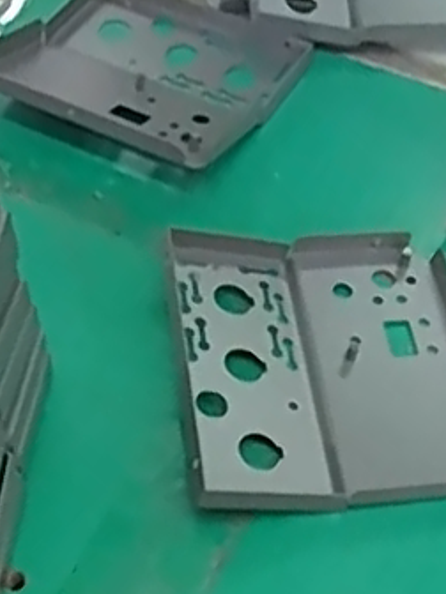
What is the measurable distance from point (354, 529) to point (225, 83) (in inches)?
12.62

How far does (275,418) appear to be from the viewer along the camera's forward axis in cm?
47.7

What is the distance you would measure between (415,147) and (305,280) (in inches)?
5.34

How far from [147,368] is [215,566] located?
112mm

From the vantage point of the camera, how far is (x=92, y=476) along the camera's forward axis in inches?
18.15

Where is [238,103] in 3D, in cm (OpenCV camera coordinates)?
(1.0, -11.8, 62.9)

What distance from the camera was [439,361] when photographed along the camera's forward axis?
507mm

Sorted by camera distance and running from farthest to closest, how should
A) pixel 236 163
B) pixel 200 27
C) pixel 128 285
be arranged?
pixel 200 27 → pixel 236 163 → pixel 128 285

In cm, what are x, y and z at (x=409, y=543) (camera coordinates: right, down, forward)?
(8.4, 11.0, 43.8)

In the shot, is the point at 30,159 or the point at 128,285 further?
the point at 30,159

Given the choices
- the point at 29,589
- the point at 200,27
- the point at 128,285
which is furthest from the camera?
the point at 200,27

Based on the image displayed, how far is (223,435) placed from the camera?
459 millimetres

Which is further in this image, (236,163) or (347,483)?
(236,163)

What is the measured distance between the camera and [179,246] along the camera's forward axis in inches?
20.56

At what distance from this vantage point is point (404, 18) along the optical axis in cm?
66.5

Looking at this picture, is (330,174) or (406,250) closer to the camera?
(406,250)

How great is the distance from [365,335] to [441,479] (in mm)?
91

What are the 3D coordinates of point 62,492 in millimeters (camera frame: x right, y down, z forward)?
(-73, 89, 454)

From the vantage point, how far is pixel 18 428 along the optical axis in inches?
17.33

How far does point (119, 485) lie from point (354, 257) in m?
0.184

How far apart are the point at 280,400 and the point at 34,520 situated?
13.0 centimetres

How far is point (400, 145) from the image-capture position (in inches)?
24.30

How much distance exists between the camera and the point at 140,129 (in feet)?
1.907
